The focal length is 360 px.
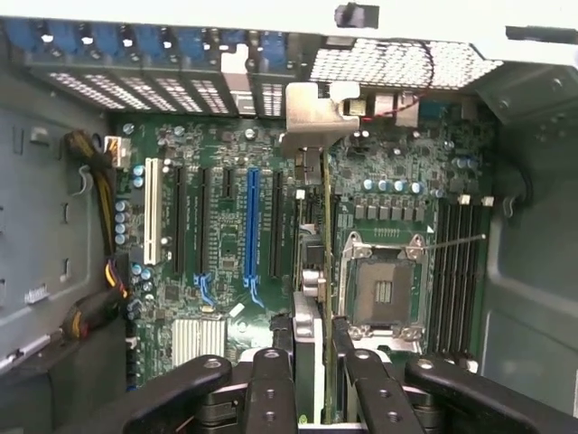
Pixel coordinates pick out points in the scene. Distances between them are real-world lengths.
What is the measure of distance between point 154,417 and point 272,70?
0.545 feet

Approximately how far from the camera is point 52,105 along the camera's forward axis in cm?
22.1

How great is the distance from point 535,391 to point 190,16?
31.8cm

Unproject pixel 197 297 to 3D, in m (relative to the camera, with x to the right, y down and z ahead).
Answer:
(-0.077, 0.064, 0.303)

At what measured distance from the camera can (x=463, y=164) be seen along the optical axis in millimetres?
304

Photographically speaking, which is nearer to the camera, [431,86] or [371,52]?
[371,52]

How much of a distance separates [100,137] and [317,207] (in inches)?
7.20

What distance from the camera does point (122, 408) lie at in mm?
82

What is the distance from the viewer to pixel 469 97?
0.891 ft

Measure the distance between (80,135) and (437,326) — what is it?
0.317m

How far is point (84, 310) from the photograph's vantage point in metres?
0.235

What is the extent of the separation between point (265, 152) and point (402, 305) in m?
0.177

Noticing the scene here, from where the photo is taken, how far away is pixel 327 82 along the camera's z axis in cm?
26.3

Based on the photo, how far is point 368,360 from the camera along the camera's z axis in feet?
0.351

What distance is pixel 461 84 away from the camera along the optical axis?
0.819 ft

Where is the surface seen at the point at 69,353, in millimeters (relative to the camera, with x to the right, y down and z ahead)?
(-132, 79, 211)

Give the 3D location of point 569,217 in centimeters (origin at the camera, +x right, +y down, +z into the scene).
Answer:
(18.4, -0.3, 23.0)

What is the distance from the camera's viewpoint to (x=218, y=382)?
0.097m

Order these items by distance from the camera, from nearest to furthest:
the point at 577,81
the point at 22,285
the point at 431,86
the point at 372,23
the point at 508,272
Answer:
1. the point at 372,23
2. the point at 577,81
3. the point at 22,285
4. the point at 431,86
5. the point at 508,272

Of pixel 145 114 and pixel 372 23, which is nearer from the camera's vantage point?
pixel 372 23

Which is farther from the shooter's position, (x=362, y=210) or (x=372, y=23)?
(x=362, y=210)

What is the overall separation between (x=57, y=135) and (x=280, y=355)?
21.2 cm

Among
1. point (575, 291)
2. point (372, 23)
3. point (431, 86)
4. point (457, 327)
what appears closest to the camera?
point (372, 23)
